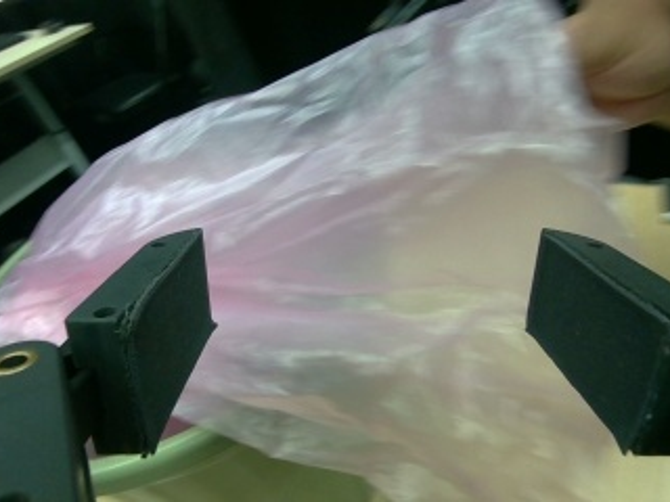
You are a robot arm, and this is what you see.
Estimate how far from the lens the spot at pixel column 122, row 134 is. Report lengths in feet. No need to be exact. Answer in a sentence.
The depth of the spot at pixel column 122, row 134 is 7 ft.
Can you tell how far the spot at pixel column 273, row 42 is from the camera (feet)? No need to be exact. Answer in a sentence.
The spot at pixel column 273, row 42 lies at roughly 5 ft from the camera.
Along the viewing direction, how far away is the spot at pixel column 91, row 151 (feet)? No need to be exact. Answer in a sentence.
Along the camera's viewing axis, the spot at pixel column 91, row 151 is 6 ft out.
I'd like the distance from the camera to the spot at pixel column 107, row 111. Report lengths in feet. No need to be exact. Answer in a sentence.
From the viewpoint of this photo, the spot at pixel column 107, row 111 is 6 ft away.
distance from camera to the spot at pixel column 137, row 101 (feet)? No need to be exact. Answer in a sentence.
Along the camera's viewing axis, the spot at pixel column 137, row 101 is 6 ft out.
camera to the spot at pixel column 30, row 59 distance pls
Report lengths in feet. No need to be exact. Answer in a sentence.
The range from the camera to the spot at pixel column 30, row 59 is 5 ft.
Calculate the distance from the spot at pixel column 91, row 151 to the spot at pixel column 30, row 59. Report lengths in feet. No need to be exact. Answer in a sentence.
distance from the spot at pixel column 91, row 151 to the spot at pixel column 30, row 59 is roughly 2 ft
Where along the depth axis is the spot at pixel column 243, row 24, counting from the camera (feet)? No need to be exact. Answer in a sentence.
From the look of it, the spot at pixel column 243, row 24 is 5 ft from the camera.
